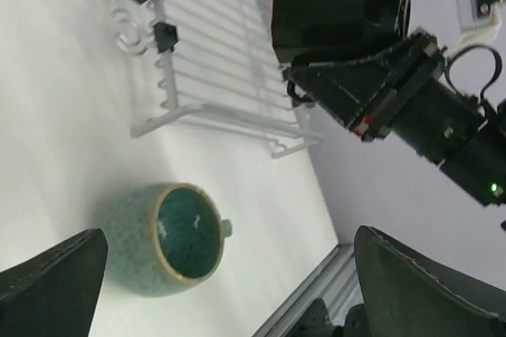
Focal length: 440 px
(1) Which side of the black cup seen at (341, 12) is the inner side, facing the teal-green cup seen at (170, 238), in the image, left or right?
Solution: Left
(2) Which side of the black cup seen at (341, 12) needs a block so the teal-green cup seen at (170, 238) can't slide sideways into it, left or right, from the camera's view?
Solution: Left
